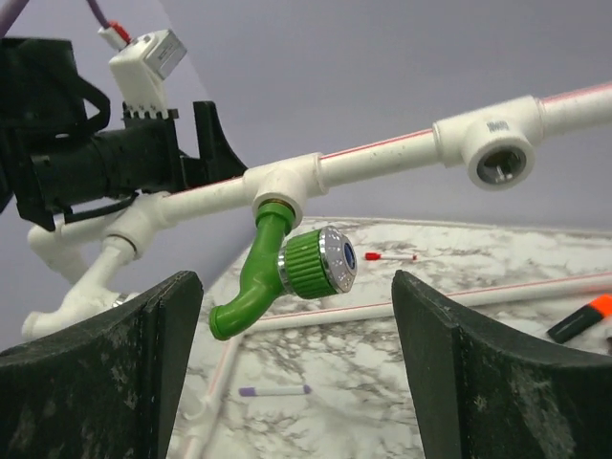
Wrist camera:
camera range to the spot at pixel (514, 286): 61 cm
camera range to the spot at pixel (7, 251): 62 cm
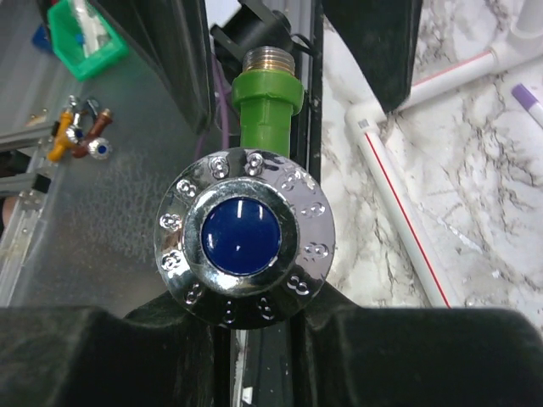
camera range to the spot at pixel (86, 217): 56 cm
camera range to the spot at pixel (56, 387): 3 cm
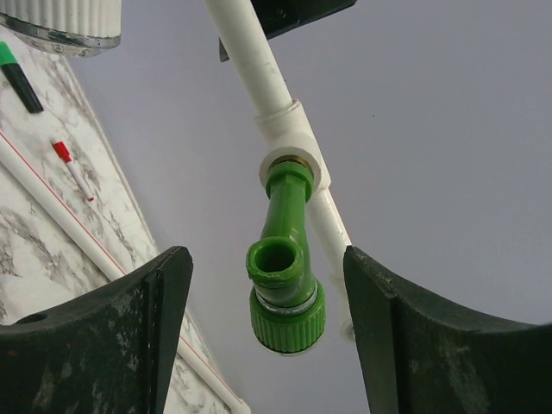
camera range to the spot at pixel (207, 249): 71 cm
camera range to the spot at pixel (422, 336): 6 cm
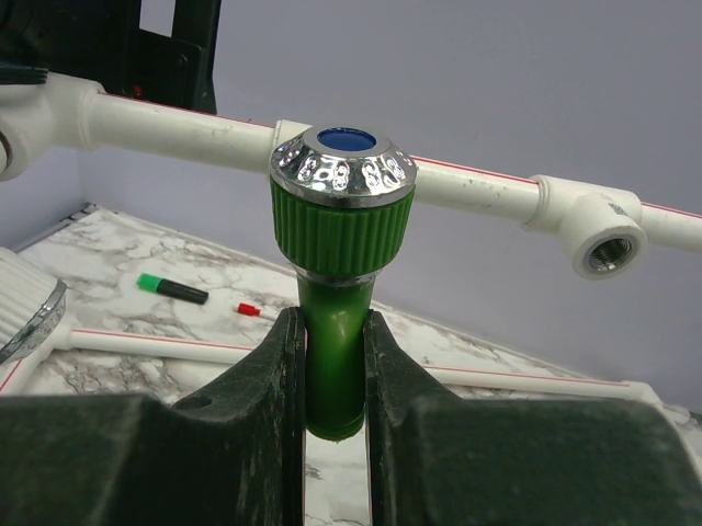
camera range to the spot at pixel (195, 19): 22 cm
camera range to the spot at pixel (500, 29): 50 cm
